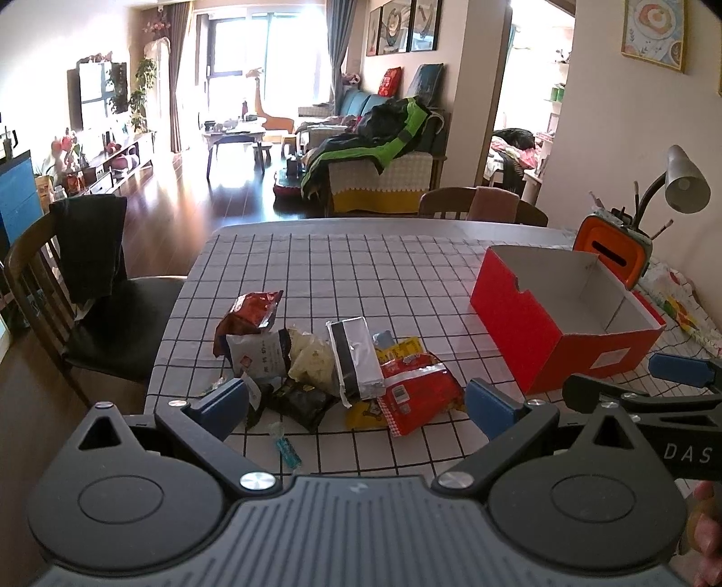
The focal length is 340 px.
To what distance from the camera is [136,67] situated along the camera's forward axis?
2778 mm

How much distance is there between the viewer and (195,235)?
2.301m

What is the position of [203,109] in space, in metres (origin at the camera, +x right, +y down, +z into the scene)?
(-2.046, -2.550, 3.650)

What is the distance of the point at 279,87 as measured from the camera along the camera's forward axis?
3.938 m

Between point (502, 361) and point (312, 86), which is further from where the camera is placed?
point (312, 86)

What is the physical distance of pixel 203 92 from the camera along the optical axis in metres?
3.590

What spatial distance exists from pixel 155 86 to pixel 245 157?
171.1 cm

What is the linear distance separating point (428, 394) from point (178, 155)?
4726 millimetres

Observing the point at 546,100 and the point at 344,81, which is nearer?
the point at 546,100

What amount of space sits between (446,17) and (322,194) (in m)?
1.656

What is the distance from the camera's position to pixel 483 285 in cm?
50.4

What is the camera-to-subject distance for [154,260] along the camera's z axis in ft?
6.570

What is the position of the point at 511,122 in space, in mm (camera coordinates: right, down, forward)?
(1882, -2181, 3392)

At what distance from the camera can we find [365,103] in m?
3.204

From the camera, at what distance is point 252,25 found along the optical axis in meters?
3.292

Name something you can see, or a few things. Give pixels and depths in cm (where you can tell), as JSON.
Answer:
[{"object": "open red box", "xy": [555, 321]}, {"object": "red packet", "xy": [420, 391], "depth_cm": 35.4}, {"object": "silver bar pack", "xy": [357, 357], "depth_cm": 36.8}, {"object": "small blue wrapper", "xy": [287, 447], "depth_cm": 31.5}, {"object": "white pouch", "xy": [257, 352], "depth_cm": 36.8}, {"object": "black packet", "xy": [303, 402], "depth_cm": 33.5}]

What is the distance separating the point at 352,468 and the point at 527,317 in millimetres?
281

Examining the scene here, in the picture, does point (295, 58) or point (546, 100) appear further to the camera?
point (295, 58)
